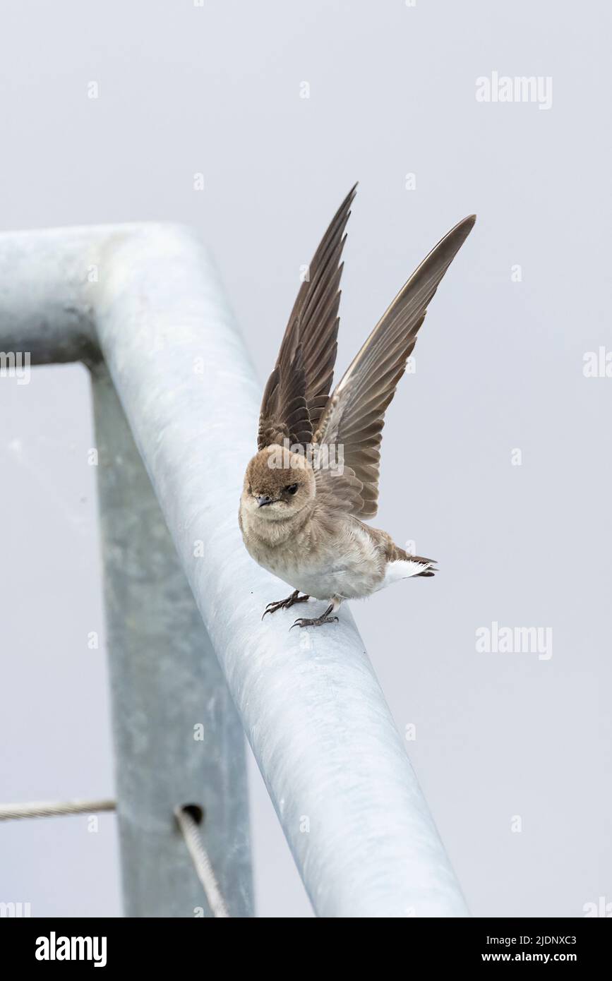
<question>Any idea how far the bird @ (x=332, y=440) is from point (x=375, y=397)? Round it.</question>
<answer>Straight line: 3cm.</answer>
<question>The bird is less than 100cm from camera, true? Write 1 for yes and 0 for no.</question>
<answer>1</answer>
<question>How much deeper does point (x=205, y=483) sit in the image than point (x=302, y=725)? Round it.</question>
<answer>Just about 10cm.</answer>
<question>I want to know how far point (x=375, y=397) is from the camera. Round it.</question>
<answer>Close to 68cm.</answer>
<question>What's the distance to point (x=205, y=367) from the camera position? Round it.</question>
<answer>Close to 61cm.</answer>
